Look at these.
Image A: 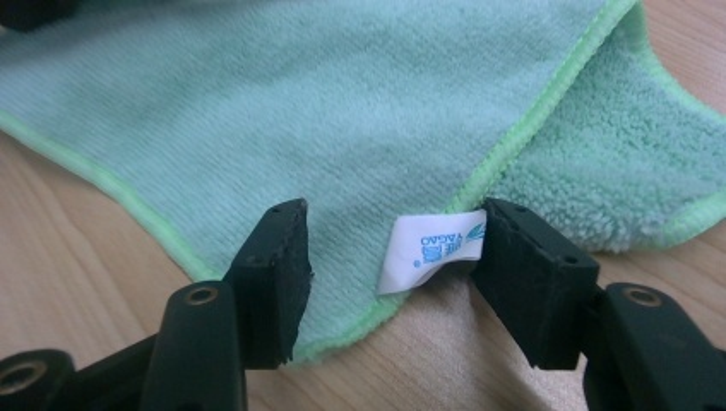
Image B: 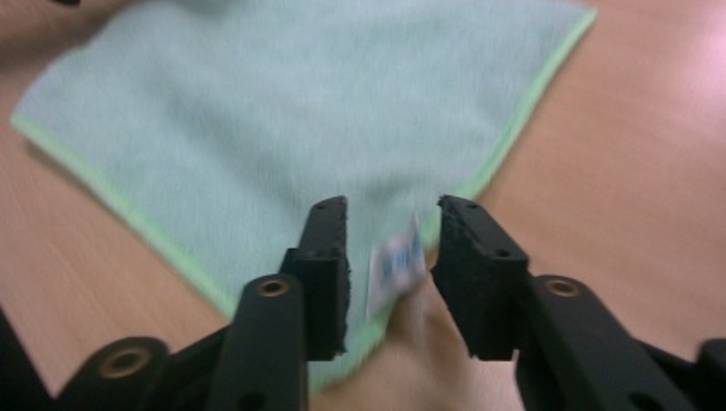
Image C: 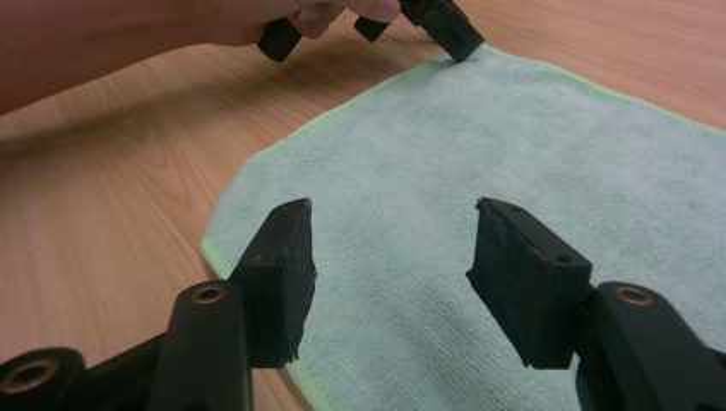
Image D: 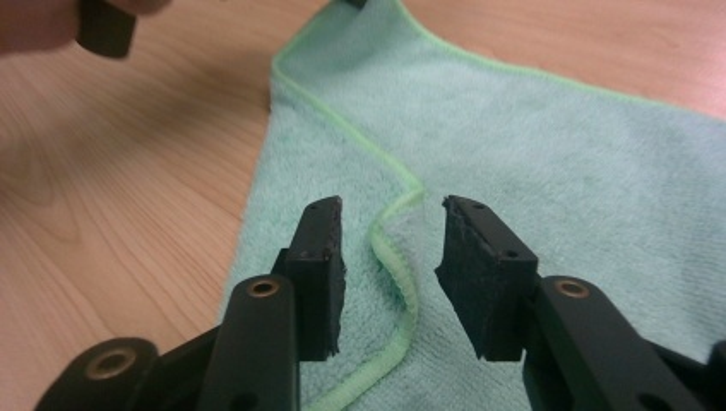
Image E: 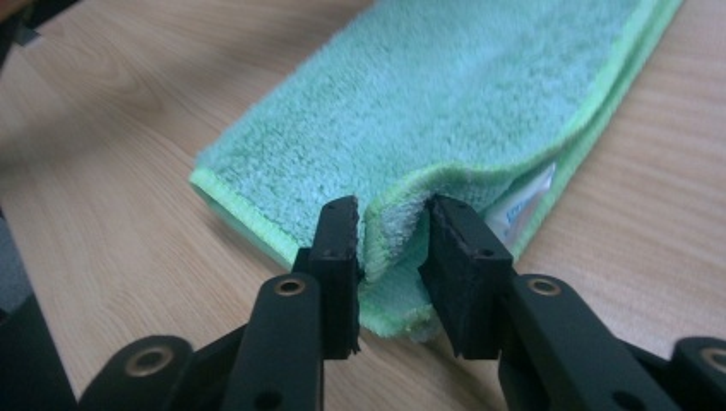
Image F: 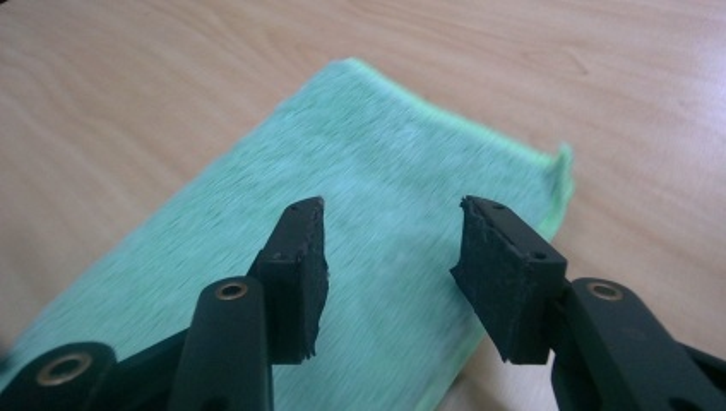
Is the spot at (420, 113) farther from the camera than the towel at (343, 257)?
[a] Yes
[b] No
[a] Yes
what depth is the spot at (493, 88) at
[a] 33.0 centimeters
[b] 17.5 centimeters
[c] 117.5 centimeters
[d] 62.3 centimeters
[b] 17.5 centimeters
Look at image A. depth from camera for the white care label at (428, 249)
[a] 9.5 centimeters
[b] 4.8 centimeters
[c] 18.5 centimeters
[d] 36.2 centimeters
[a] 9.5 centimeters
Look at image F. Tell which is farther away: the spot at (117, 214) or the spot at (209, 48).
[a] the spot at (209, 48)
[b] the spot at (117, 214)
[a] the spot at (209, 48)
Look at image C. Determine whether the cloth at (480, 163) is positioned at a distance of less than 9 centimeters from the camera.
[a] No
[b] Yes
[a] No
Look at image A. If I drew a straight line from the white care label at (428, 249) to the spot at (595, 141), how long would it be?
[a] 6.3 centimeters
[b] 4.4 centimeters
[a] 6.3 centimeters
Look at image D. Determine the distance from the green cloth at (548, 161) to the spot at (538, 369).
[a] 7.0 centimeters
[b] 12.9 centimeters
[b] 12.9 centimeters
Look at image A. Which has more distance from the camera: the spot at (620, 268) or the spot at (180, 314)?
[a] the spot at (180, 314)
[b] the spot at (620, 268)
[b] the spot at (620, 268)
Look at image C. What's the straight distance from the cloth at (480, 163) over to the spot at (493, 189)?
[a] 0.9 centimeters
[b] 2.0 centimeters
[b] 2.0 centimeters
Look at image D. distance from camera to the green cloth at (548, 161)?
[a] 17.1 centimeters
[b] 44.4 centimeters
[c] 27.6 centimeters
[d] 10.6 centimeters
[a] 17.1 centimeters
